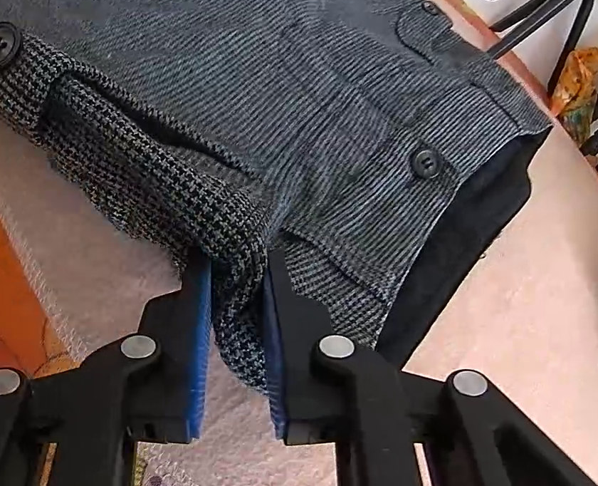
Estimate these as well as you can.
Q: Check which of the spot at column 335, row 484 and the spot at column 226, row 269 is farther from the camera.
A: In terms of distance to the camera, between the spot at column 335, row 484 and the spot at column 226, row 269 the larger belongs to the spot at column 335, row 484.
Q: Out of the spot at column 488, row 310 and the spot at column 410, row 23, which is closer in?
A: In the depth comparison of the spot at column 488, row 310 and the spot at column 410, row 23, the closer one is the spot at column 488, row 310.
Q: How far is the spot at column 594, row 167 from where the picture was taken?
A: The range from the camera to the spot at column 594, row 167 is 47.8 centimetres.
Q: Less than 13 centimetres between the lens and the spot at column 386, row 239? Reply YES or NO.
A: NO
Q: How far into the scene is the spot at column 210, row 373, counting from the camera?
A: From the lens, the spot at column 210, row 373 is about 15.5 centimetres away.
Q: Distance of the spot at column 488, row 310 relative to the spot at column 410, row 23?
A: Measured in 3D, the distance from the spot at column 410, row 23 to the spot at column 488, row 310 is 24.9 centimetres.
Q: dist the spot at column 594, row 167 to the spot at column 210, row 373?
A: The distance of the spot at column 594, row 167 from the spot at column 210, row 373 is about 54.5 centimetres.
